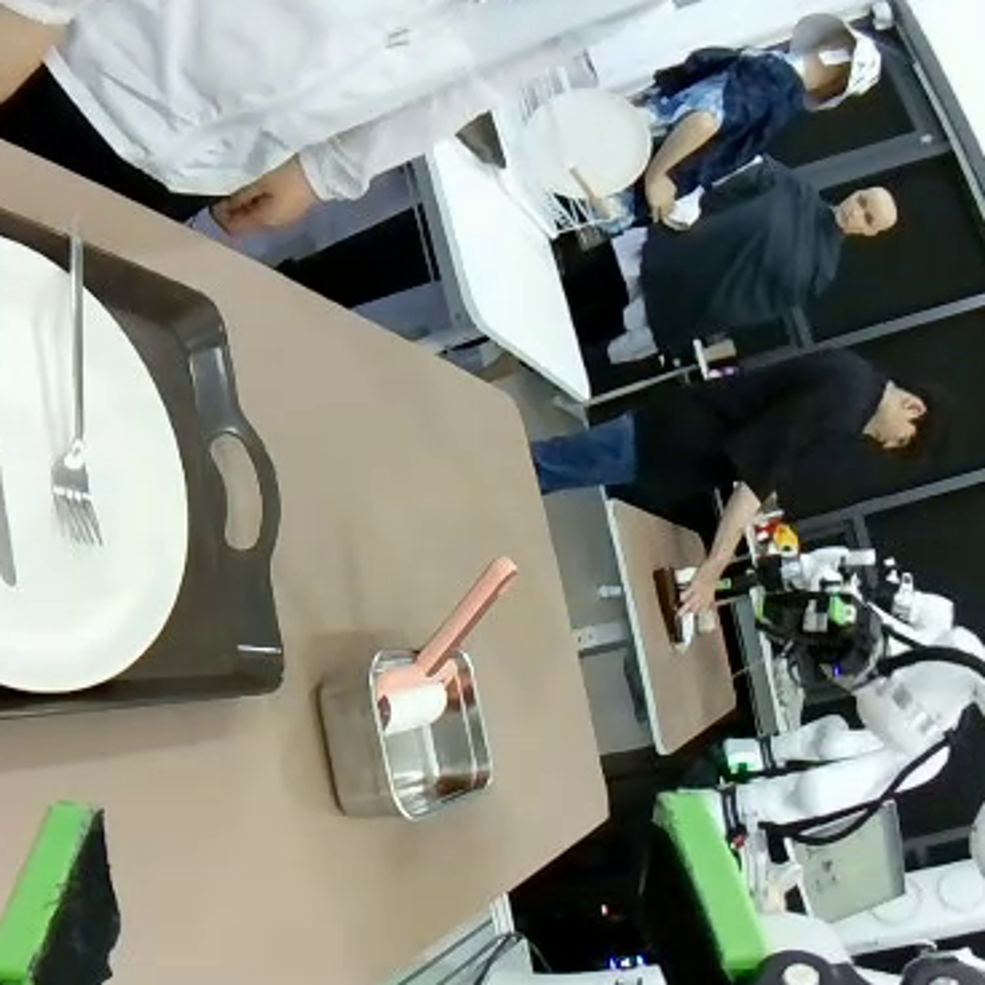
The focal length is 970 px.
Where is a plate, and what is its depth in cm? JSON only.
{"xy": [86, 606], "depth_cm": 51.1}
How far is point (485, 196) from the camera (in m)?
1.567
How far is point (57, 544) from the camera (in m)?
0.510
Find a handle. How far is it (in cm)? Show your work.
Position in the image: (504, 571)
Edges: (420, 671), (509, 561)
Size in the image = √((509 − 420)² + (671 − 561)²) = 141 px
Physical size ≈ 11.0 cm
Depth = focal length × physical size / size in the image = 970 × 11.0 / 141 = 75.7 cm
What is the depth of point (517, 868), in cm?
94.6
